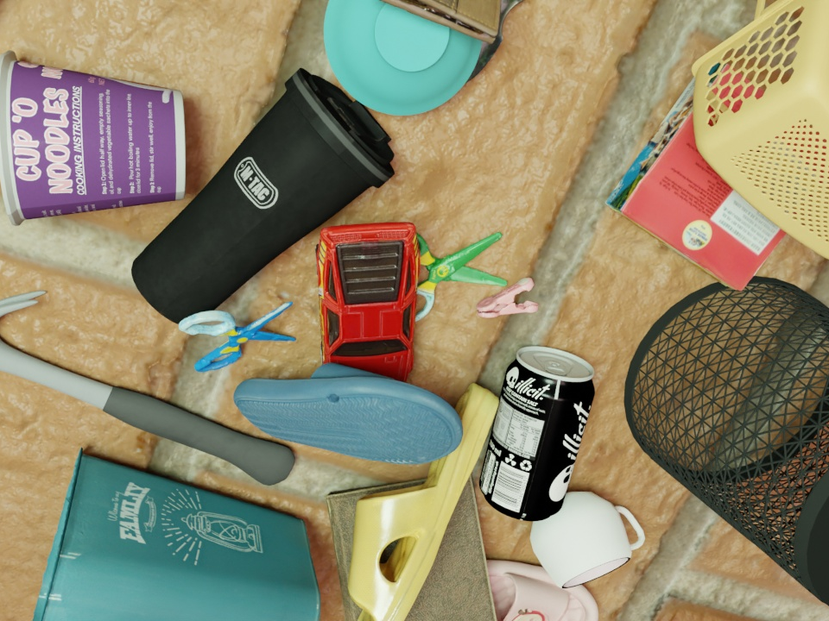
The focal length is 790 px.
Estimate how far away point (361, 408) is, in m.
0.640
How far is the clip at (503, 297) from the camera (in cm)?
71.1
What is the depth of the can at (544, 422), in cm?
72.8
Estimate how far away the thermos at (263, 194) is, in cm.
62.2
